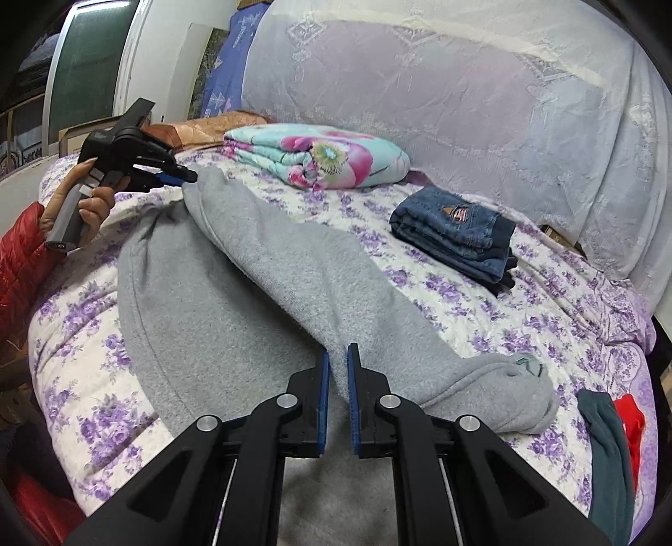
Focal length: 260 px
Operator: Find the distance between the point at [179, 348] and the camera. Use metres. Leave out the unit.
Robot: 0.173
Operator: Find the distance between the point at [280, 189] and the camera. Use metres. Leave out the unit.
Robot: 0.504
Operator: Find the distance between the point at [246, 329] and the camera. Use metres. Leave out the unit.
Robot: 0.203
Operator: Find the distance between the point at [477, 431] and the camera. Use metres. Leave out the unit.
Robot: 0.061
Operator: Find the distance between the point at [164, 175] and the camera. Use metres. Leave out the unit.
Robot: 0.272
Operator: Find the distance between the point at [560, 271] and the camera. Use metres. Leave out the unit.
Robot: 0.473
